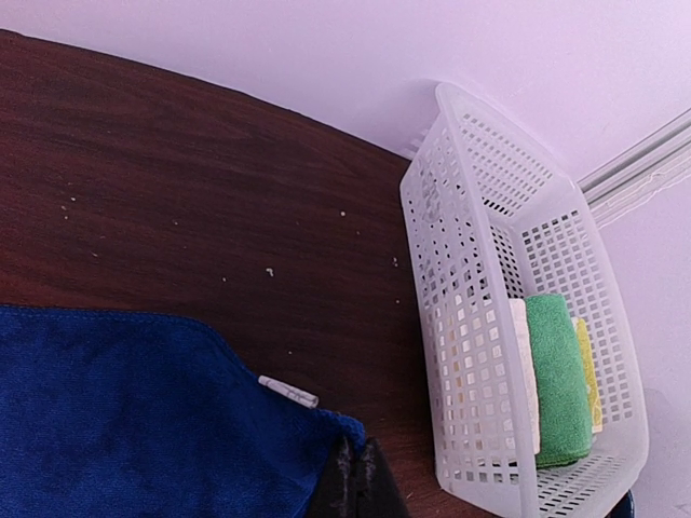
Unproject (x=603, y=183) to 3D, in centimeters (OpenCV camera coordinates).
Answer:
(32.6, -9.4, 39.0)

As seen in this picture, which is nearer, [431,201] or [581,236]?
[431,201]

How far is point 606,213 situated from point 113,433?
545 millimetres

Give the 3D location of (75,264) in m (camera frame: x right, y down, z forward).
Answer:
(-0.154, 0.005, 0.165)

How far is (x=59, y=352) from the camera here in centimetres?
14.1

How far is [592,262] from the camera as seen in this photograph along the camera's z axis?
14.04 inches

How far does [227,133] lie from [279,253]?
10.5 cm

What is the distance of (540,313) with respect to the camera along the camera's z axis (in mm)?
290

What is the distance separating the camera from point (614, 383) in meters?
0.30

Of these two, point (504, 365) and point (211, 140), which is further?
point (211, 140)

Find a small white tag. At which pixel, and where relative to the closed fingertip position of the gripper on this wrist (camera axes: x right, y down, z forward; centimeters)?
[288, 392], offset (-3.6, 2.0, 9.9)

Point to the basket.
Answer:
(464,216)

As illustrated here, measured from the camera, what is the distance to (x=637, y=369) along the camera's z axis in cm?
28.9

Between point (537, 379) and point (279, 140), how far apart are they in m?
0.29

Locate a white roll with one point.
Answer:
(529, 375)

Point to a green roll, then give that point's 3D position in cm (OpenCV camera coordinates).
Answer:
(558, 378), at (17.4, 10.2, 26.1)

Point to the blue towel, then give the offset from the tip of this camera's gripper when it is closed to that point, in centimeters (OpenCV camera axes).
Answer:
[130,421], offset (-11.3, 2.9, 5.7)

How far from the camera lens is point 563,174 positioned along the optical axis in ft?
1.25

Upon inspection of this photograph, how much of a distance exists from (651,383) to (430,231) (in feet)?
1.10

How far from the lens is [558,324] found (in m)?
0.28

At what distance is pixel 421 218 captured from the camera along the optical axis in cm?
29.0

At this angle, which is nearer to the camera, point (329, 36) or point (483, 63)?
point (329, 36)
